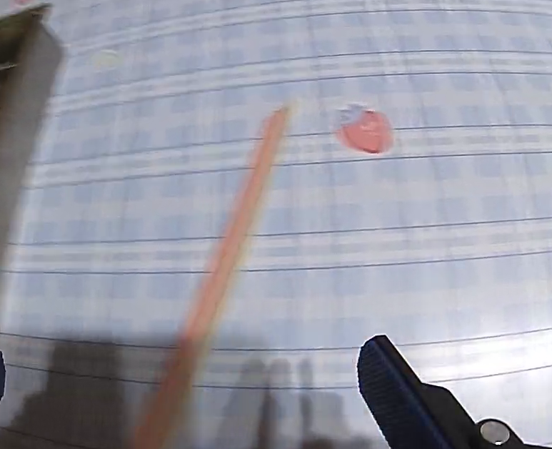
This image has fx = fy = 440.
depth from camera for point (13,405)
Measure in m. That's 0.176 metres.
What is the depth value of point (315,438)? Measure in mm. Estimated at 162 millimetres.
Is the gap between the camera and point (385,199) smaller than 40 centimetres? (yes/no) yes
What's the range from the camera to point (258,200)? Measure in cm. Maybe 20.2 centimetres.
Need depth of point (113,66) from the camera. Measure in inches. Close to 9.7 inches.
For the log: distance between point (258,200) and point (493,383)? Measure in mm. Best guess: 134 millimetres.
